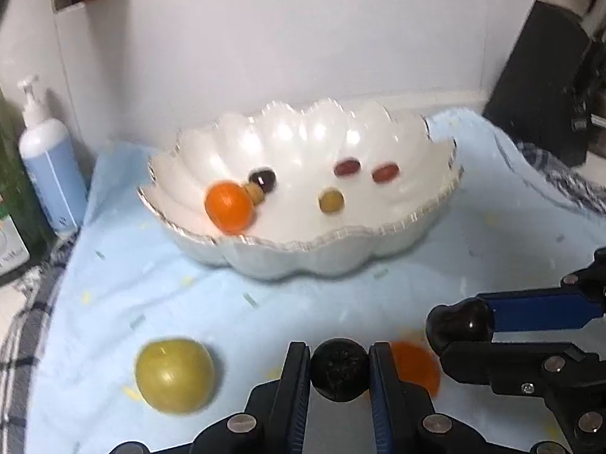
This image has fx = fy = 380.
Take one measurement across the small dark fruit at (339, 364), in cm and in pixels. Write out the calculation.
Physical span ~ 2.2 cm
Edges: (339, 338), (339, 402)
Apparent span = 402 - 338 = 64 px
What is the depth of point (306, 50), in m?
0.408
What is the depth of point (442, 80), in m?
0.512
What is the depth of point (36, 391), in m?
0.194
